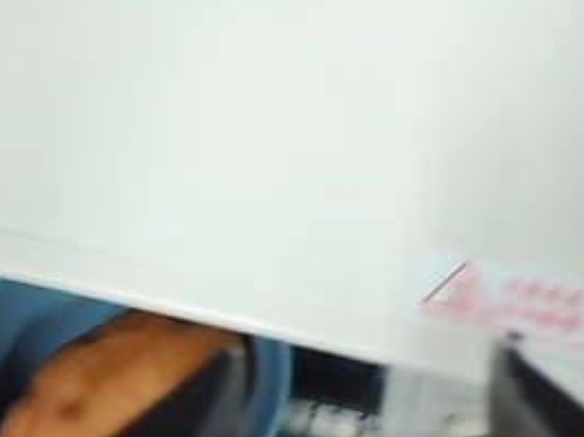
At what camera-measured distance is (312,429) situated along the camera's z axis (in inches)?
17.21

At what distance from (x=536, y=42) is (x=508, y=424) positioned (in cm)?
22.7

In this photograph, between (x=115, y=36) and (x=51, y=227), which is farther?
(x=115, y=36)

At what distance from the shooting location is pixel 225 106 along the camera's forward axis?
1.027 ft

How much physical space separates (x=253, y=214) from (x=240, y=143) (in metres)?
0.024

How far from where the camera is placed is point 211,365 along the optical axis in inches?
4.84

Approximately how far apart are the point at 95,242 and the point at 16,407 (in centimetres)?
10.9

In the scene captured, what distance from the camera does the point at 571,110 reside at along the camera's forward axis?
1.015 ft

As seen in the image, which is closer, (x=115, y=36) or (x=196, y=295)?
(x=196, y=295)

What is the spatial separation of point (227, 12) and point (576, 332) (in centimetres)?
15.2

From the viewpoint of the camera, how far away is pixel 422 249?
0.956ft

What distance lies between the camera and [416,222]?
295 millimetres

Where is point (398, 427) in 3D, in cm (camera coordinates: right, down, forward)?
(3.9, 7.7, 36.6)

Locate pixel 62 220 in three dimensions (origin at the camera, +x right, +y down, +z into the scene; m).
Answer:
(-0.068, 0.000, 0.301)

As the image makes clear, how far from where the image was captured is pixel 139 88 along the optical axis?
1.040ft

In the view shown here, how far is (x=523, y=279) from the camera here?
0.287m

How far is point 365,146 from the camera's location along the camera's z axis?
305mm

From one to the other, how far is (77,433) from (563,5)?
22.4 cm

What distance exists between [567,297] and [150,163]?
0.432 feet

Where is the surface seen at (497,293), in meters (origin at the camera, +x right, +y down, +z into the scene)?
(0.060, 0.022, 0.285)
